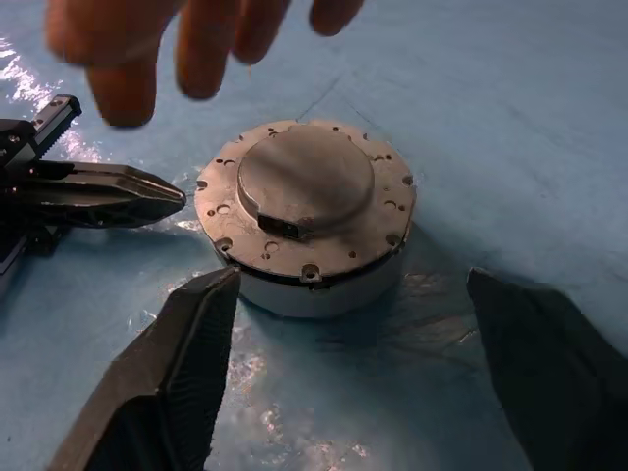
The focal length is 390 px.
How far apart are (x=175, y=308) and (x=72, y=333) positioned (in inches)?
5.46

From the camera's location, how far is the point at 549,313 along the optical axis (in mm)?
72

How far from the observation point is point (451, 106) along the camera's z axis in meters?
0.273

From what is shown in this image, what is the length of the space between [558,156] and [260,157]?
0.606 ft

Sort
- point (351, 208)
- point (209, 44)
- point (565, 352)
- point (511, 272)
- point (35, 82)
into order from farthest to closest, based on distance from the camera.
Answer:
1. point (35, 82)
2. point (511, 272)
3. point (351, 208)
4. point (209, 44)
5. point (565, 352)

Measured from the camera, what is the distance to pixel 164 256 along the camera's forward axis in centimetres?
20.2

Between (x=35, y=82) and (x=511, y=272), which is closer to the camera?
(x=511, y=272)

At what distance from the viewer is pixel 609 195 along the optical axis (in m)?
0.211

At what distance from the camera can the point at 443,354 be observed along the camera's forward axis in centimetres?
16.4

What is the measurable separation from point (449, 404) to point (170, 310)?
0.413 ft

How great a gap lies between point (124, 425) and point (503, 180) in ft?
0.741

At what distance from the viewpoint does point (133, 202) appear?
0.605ft

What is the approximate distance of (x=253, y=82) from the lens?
304 millimetres

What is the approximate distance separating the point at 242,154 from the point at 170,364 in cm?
13.2

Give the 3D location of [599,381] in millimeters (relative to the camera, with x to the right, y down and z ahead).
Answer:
(44, 22, 59)

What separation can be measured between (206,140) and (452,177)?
160 millimetres

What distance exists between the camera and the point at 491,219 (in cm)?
20.6

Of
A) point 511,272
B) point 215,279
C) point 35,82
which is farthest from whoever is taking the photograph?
point 35,82

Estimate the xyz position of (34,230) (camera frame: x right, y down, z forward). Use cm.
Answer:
(-14.0, -0.4, 19.6)

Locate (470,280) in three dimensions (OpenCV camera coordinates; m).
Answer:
(0.042, 0.011, 0.101)

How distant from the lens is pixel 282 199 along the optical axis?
15.5 cm

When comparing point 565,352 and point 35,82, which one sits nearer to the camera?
point 565,352
